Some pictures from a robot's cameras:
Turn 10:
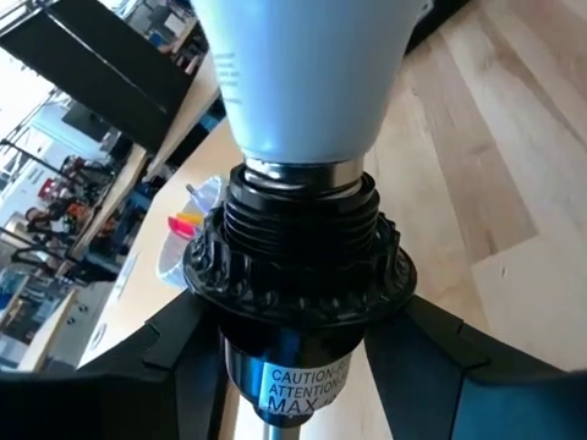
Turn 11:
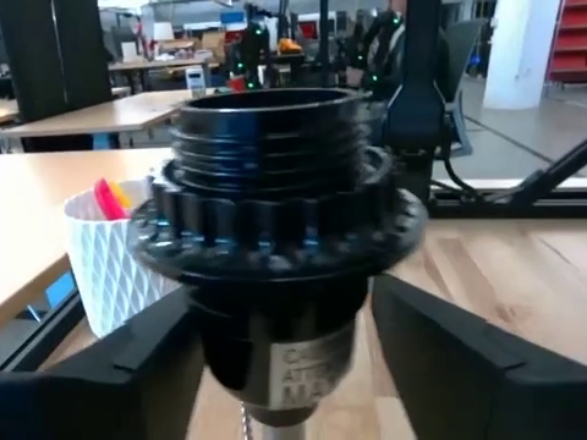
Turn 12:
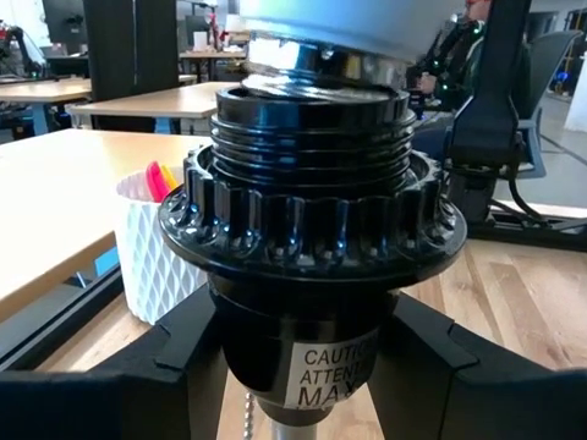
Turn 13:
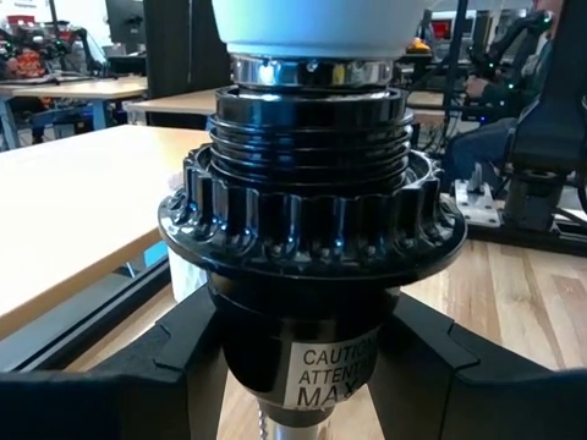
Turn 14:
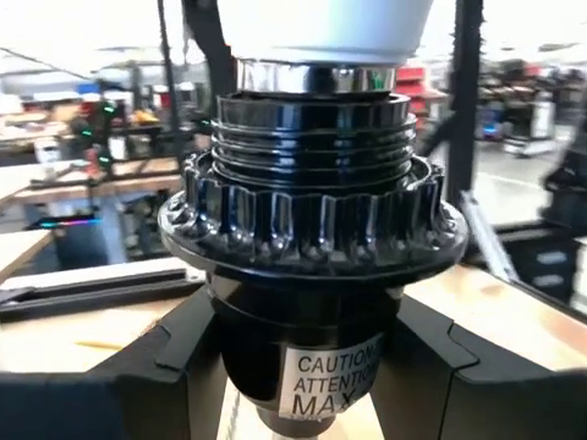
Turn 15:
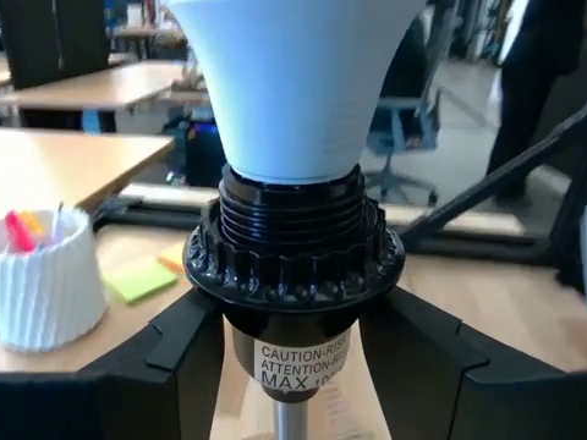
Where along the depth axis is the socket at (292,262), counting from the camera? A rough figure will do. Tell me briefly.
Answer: About 3 inches.
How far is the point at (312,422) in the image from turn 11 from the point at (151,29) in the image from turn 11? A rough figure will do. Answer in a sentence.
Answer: They're about 186 inches apart.
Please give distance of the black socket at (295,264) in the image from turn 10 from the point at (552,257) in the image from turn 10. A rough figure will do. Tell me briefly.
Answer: 8 inches or so.
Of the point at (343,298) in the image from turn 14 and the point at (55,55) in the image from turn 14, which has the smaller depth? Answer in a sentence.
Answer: I'd say the point at (343,298) in the image from turn 14.
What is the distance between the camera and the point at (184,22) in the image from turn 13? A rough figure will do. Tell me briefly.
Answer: 98 inches.
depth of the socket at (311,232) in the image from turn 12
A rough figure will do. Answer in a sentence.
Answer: The depth is 3 inches.
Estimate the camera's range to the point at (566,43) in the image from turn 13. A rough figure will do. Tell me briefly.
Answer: Somewhere near 17 inches.
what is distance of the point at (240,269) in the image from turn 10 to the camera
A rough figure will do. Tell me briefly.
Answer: Depth: 3 inches.
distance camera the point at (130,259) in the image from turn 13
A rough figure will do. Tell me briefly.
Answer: About 21 inches.
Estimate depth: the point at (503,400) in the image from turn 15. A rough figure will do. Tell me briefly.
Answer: Maybe 2 inches.
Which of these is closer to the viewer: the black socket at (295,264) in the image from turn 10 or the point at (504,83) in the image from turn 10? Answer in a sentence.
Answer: The black socket at (295,264) in the image from turn 10 is the nearer one.
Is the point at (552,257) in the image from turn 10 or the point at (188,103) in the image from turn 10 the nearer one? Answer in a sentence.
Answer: The point at (552,257) in the image from turn 10 is in front.
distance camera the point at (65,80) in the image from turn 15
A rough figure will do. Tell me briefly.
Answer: Estimated at 98 inches.
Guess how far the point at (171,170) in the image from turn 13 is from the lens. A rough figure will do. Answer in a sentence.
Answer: I'd estimate 35 inches.
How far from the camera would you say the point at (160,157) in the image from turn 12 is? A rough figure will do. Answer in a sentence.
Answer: Its depth is about 39 inches.
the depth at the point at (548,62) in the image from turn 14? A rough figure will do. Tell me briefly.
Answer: 159 inches, roughly.
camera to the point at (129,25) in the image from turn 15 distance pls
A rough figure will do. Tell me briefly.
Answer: Around 175 inches.
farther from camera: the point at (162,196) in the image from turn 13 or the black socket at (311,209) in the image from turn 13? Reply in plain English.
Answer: The point at (162,196) in the image from turn 13, I'd say.
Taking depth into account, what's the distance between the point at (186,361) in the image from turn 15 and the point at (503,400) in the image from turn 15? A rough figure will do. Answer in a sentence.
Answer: It's about 2 inches.
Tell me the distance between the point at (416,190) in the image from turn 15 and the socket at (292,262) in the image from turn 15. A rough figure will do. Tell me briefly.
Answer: ~114 inches
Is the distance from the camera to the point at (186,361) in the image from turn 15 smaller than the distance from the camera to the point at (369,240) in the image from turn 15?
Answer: yep
